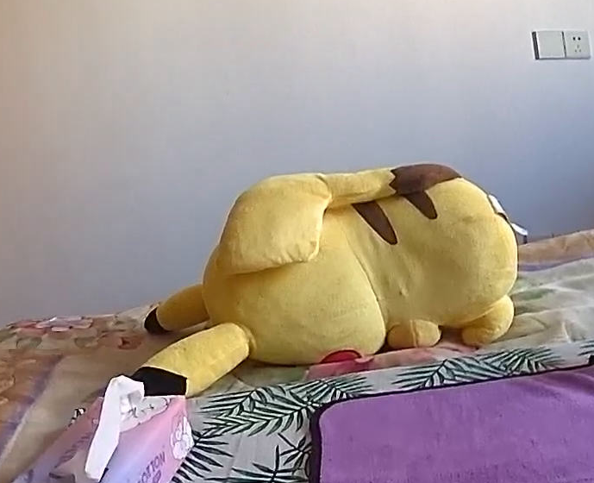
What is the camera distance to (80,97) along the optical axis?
167.9 centimetres

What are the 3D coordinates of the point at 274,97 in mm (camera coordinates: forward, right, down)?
(1681, -62, -384)

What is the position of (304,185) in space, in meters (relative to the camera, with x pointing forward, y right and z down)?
(0.744, 0.008, -0.066)

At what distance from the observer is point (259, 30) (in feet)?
5.40

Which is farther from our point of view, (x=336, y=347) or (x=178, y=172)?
(x=178, y=172)

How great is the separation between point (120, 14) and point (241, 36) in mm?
340

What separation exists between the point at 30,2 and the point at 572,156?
5.140 ft

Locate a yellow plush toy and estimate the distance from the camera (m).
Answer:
[359, 272], 0.723 m

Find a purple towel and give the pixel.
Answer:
(506, 462)

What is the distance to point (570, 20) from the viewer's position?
1.61m

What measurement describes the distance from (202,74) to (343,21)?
15.44 inches

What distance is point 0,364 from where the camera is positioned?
79.1cm

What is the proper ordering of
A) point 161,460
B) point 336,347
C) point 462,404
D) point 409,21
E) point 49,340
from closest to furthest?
point 161,460 < point 462,404 < point 336,347 < point 49,340 < point 409,21

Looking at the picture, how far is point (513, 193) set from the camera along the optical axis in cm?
171.5

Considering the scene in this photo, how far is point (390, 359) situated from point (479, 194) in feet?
0.76

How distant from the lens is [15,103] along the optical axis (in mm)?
1679

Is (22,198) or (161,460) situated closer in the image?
(161,460)

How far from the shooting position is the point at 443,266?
0.72 metres

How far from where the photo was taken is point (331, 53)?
165.5 centimetres

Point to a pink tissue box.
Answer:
[118,471]
